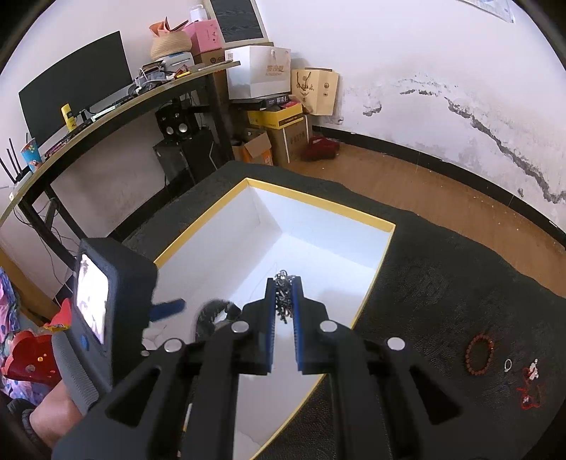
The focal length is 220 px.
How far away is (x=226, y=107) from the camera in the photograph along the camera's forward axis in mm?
1156

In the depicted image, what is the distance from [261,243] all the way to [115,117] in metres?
0.656

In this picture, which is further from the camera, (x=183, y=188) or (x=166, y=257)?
(x=183, y=188)

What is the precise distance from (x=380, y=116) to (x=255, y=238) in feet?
4.474

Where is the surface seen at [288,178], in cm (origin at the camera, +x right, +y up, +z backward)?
(1.1, 13.2, -52.7)

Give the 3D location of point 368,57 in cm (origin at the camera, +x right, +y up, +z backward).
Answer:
(53.9, 111.3, -97.3)

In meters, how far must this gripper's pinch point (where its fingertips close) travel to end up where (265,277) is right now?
0.212

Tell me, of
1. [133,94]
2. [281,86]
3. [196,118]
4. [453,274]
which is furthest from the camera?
[281,86]

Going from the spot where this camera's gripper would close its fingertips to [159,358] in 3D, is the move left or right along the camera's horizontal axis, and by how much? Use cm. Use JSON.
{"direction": "left", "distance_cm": 4.5}

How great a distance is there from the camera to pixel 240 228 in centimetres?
37.3

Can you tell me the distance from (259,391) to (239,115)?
147.5 centimetres

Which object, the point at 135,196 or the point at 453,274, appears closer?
the point at 453,274

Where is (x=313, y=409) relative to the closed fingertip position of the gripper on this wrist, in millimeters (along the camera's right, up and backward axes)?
(34, -179, -67)

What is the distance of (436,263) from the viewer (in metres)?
0.304

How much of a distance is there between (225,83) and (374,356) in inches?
57.46

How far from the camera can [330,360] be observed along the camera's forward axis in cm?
6.6

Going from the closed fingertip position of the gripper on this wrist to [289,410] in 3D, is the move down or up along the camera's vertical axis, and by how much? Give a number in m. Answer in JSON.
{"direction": "down", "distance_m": 0.181}

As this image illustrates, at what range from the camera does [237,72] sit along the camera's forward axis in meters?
0.995

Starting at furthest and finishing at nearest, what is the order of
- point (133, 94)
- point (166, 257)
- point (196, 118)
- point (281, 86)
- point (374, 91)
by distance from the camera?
point (281, 86) → point (374, 91) → point (196, 118) → point (133, 94) → point (166, 257)

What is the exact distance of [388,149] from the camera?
135.3 centimetres

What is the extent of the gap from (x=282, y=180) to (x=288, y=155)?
0.938 meters

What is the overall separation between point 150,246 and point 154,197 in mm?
1022

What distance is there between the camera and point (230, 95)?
112.6 cm

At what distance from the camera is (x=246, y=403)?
0.207 meters

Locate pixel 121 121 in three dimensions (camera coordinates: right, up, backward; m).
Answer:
(-0.551, 0.376, -0.508)

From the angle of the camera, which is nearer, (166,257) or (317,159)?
(166,257)

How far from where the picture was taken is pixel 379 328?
25.6cm
